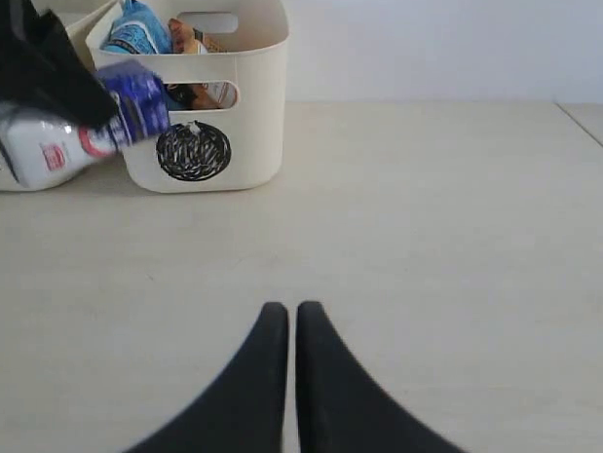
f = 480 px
**When you look at this photo, can you tell me which of the two, the spot at pixel (218, 42) or the spot at pixel (599, 389), is positioned farther away from the camera that took it? Reply in plain English.**
Between the spot at pixel (218, 42) and the spot at pixel (599, 389), the object deeper in the scene is the spot at pixel (218, 42).

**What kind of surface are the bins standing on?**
A flat, light beige surface

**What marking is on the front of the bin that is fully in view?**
A scribbled, filled-in black circle

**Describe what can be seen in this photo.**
A pale bin with a black mark on its front holds blue and orange-brown packages, and part of another pale bin shows at the left edge. A blurry black shape and a white and blue-purple item are in front of the bins. Two dark gripper fingers reach up from the bottom over a mostly empty surface.

**Is the spot at pixel (555, 100) more remote from the camera than the circle bin at pixel (244, 110)? Yes or no?**
yes

**i need the depth for the spot at pixel (180, 213)
Reply in plain English.**
The depth of the spot at pixel (180, 213) is 17.9 inches.

**Next: the spot at pixel (407, 47) or the spot at pixel (431, 245), which is closer to the camera? Reply in plain English.**
Between the spot at pixel (407, 47) and the spot at pixel (431, 245), the one that comes first in depth is the spot at pixel (431, 245).

